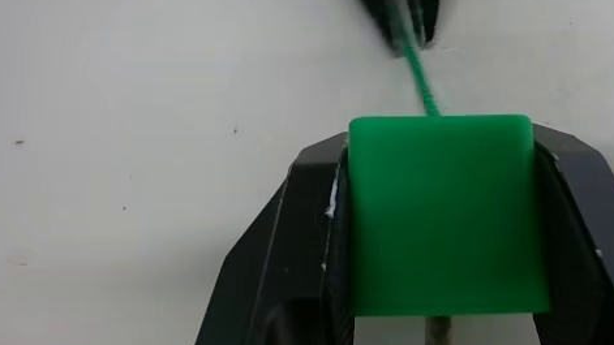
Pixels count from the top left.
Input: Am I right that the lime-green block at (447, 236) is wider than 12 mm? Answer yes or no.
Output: yes
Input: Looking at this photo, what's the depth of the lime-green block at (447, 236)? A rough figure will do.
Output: 8 cm
